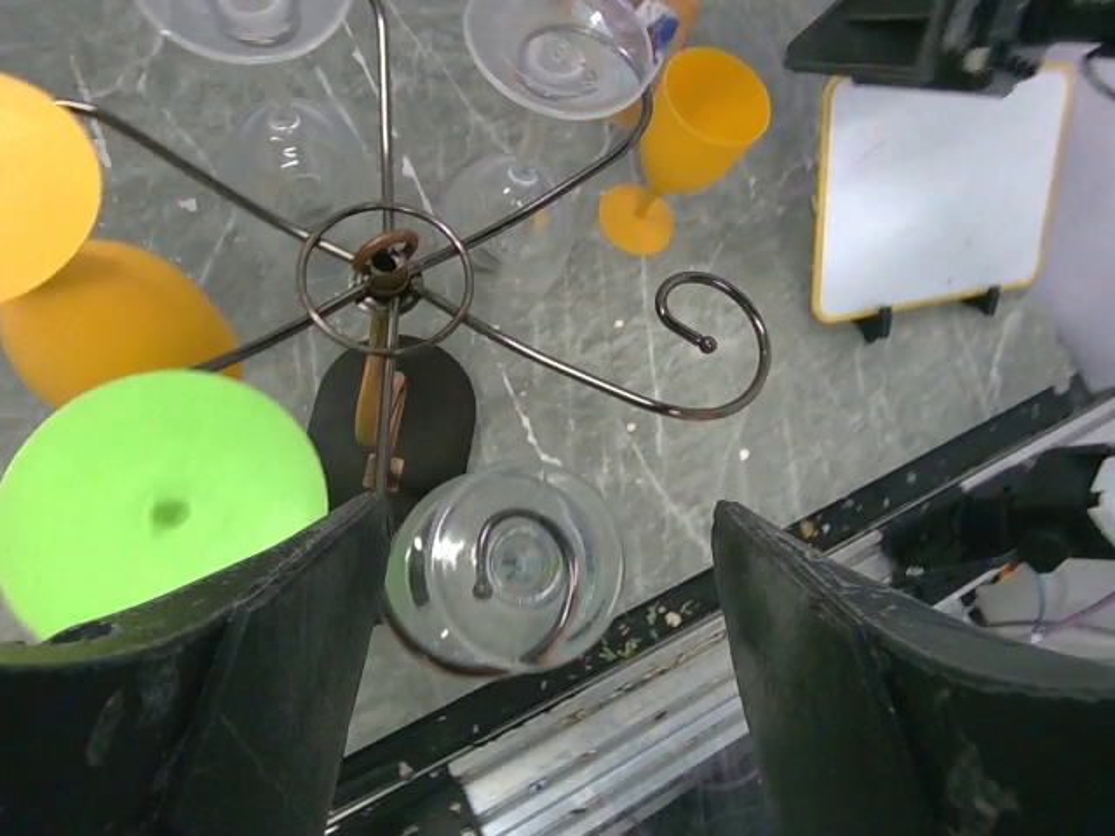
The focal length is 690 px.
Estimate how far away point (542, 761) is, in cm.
49.3
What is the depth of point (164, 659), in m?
0.070
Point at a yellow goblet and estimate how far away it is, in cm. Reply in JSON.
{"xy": [709, 117], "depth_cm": 54.2}
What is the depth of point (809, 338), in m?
0.652
